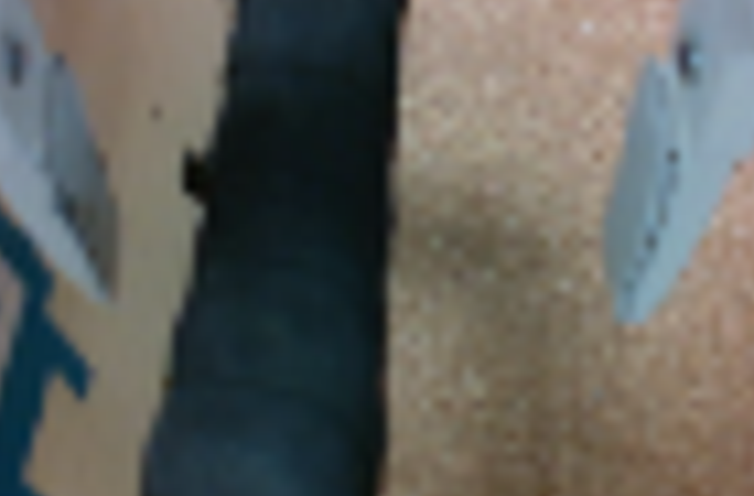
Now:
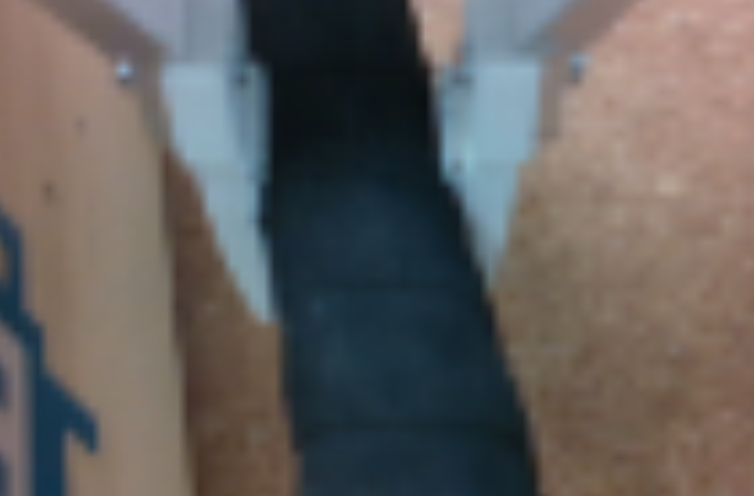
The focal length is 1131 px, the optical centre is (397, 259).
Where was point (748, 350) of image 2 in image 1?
out of view
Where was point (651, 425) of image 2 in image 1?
out of view
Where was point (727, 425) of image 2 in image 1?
out of view
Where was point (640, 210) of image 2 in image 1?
out of view
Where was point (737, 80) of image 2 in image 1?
out of view
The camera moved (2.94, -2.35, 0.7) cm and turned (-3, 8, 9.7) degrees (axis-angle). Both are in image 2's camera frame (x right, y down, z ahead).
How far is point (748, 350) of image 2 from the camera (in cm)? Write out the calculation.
Match in image 1: out of view, so can't triangulate
Estimated depth ≈ 29.8 cm
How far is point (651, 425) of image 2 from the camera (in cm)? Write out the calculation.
Match in image 1: out of view, so can't triangulate
Estimated depth ≈ 29.2 cm
